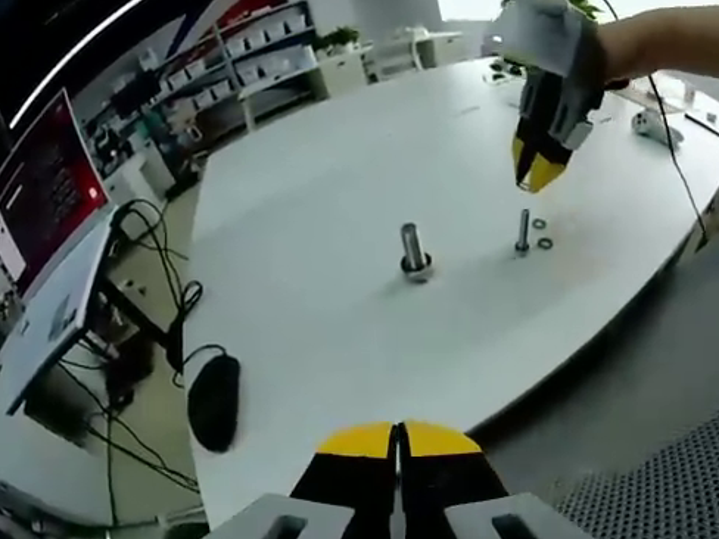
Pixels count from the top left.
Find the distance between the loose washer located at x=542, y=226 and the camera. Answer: 0.343 m
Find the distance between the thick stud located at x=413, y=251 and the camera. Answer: 0.317 m
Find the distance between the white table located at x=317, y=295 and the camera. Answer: 0.374 m
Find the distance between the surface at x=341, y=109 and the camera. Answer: 0.927 m
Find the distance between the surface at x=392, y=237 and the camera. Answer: 0.405 m
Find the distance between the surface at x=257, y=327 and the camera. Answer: 0.367 m
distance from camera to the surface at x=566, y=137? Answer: 0.202 m
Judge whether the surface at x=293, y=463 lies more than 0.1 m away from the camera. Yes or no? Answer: Yes
